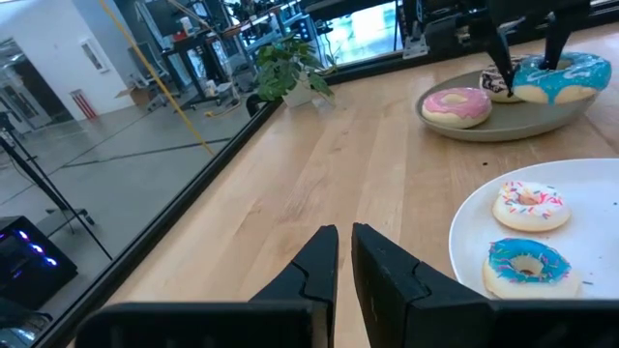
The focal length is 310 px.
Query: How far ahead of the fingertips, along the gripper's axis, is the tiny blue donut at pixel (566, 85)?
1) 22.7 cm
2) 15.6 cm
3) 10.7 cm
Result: 1
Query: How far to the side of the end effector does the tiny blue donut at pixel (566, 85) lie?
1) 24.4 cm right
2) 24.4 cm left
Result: 1
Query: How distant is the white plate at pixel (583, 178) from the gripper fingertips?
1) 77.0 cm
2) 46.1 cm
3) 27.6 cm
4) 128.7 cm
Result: 3
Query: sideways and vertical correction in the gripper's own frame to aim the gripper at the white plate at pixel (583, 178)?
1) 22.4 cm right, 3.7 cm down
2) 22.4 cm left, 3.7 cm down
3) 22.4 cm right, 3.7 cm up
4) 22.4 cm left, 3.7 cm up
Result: 1
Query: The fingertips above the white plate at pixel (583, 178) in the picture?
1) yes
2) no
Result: 2
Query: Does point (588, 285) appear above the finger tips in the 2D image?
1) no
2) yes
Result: 1
